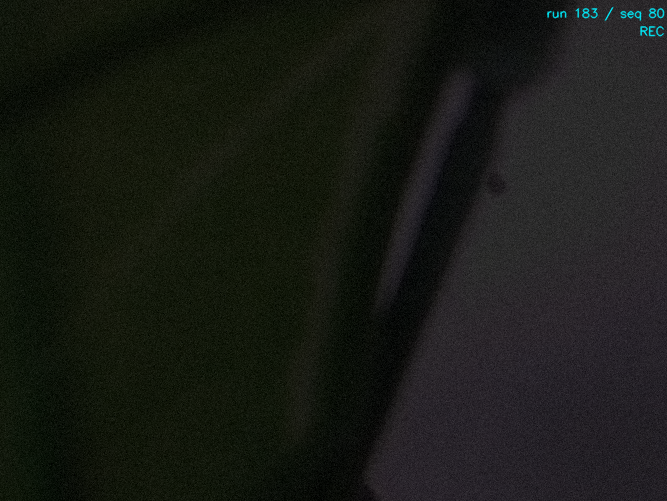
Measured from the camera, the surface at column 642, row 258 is 17.0 cm away.
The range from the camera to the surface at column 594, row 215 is 16.8 cm.
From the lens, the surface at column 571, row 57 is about 16.3 cm away.
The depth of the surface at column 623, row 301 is 17.1 cm.
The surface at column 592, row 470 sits 17.6 cm from the camera.
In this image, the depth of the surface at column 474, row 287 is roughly 16.9 cm.
